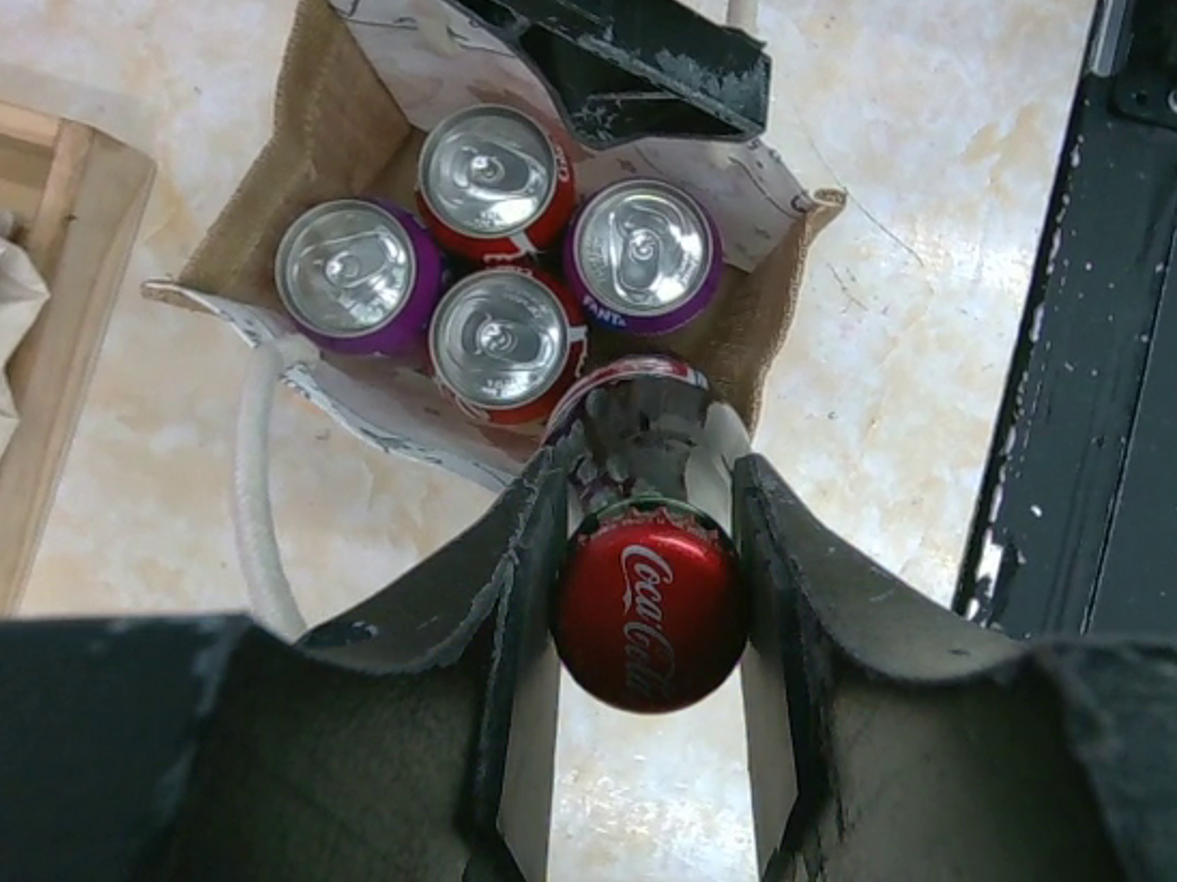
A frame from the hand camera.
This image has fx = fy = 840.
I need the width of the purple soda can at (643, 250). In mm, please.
60 millimeters or so.
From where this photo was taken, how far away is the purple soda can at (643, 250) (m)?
Estimated at 0.326 meters.
